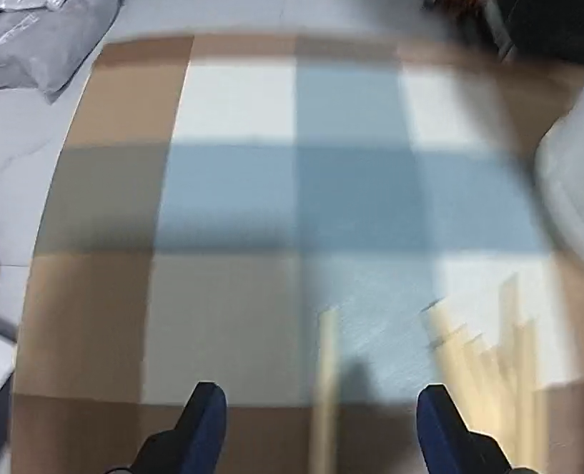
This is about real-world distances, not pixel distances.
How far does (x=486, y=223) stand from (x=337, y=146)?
80 mm

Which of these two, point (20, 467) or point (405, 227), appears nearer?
point (20, 467)

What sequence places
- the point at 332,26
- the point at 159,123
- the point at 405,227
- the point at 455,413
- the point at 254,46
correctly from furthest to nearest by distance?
1. the point at 332,26
2. the point at 254,46
3. the point at 159,123
4. the point at 405,227
5. the point at 455,413

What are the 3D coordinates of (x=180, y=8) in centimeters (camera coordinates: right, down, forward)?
(-27.2, -55.5, 94.0)

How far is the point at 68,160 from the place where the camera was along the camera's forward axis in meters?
0.20

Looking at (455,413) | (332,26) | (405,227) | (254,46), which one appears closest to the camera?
(455,413)

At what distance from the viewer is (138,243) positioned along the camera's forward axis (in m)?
0.18

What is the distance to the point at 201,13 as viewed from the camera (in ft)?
3.05

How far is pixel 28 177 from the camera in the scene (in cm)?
70.6

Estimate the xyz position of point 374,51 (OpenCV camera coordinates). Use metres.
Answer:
(0.048, -0.113, 0.247)

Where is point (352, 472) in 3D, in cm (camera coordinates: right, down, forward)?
(2.1, 8.4, 14.0)

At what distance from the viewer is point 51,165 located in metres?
0.72

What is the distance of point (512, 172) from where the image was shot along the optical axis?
8.23 inches

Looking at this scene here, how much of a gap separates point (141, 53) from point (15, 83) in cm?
79.3

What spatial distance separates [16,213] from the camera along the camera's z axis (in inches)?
26.43

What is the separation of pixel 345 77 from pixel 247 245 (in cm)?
11.6

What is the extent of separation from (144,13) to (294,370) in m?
1.04

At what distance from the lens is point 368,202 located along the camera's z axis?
0.20 meters

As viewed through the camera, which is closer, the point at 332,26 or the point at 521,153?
the point at 521,153

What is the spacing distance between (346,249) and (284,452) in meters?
0.09

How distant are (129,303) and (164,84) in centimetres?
12.5

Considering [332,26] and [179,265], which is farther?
[332,26]

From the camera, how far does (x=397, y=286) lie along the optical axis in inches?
6.94
